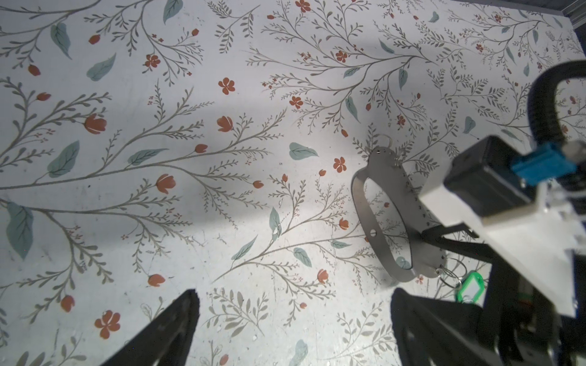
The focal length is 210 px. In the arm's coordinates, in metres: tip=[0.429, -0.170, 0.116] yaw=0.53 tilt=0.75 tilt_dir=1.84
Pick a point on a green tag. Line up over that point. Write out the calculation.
Green tag: at (471, 291)
Where the gripper would land: (265, 270)
Offset right in the picture: about 0.239 m
Offset up in the picture: about -0.030 m
Picture right, in the arm's axes = (cos(yaw), sin(yaw)) = (cos(0.53), sin(0.53)) = (0.863, 0.506)
Picture up, in the arm's axes = (-sin(yaw), cos(yaw)) = (-0.506, 0.863)
Move = offset right * picture right + offset up * picture up = 0.239 * (0.863, 0.506) + (-0.030) * (-0.506, 0.863) = (0.221, 0.095) m
Target = tip + move = (0.429, -0.170) + (0.221, 0.095) = (0.650, -0.075) m
Length of the move = sqrt(0.221^2 + 0.095^2) = 0.241 m
Lined up before moving (within 0.02 m)? 0.241 >= 0.02, so no
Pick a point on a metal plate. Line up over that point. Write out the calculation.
Metal plate: at (383, 170)
Where the gripper would land: (265, 270)
Offset right in the picture: about 0.135 m
Offset up in the picture: about 0.098 m
Picture right, in the arm's axes = (cos(yaw), sin(yaw)) = (cos(0.53), sin(0.53)) = (0.863, 0.506)
Picture up, in the arm's axes = (-sin(yaw), cos(yaw)) = (-0.506, 0.863)
Move = offset right * picture right + offset up * picture up = 0.135 * (0.863, 0.506) + 0.098 * (-0.506, 0.863) = (0.067, 0.153) m
Target = tip + move = (0.429, -0.170) + (0.067, 0.153) = (0.496, -0.017) m
Length of the move = sqrt(0.067^2 + 0.153^2) = 0.167 m
Lined up before moving (within 0.02 m)? 0.167 >= 0.02, so no
